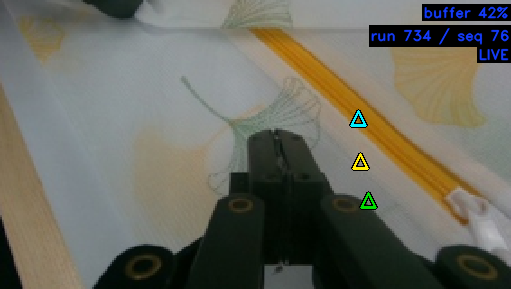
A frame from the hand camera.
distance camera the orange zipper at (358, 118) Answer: ~12 centimeters
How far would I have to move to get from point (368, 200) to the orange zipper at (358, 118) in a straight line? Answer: ~3 centimeters
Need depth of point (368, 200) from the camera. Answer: ~10 centimeters
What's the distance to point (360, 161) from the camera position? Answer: ~11 centimeters
